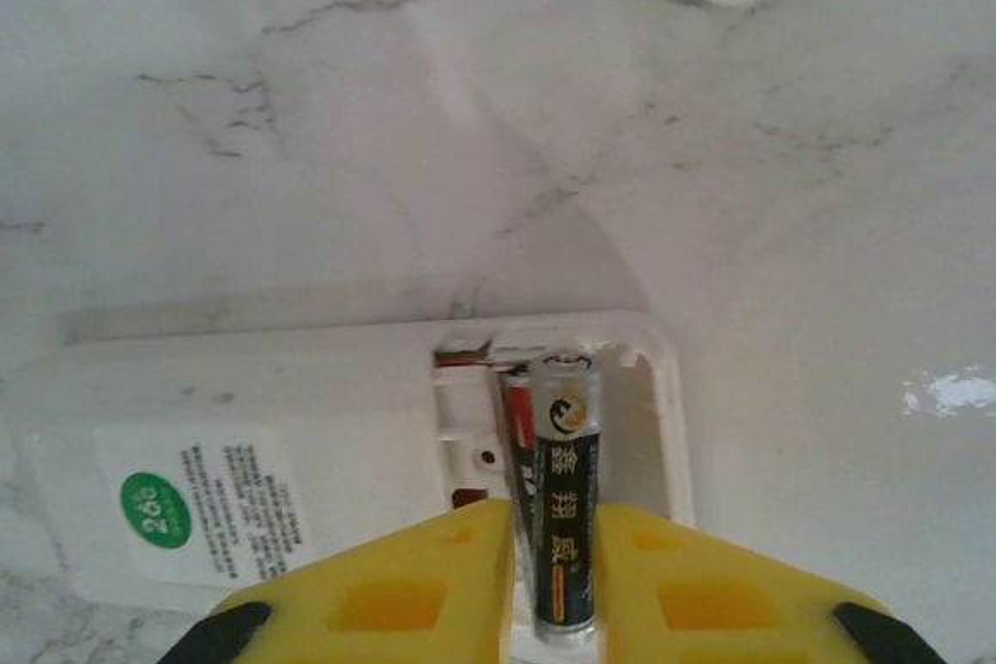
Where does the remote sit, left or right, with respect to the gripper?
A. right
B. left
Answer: B.
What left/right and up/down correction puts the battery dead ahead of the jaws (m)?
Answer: 0.001 metres to the right and 0.005 metres up
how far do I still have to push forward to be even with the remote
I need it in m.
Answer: 0.018 metres
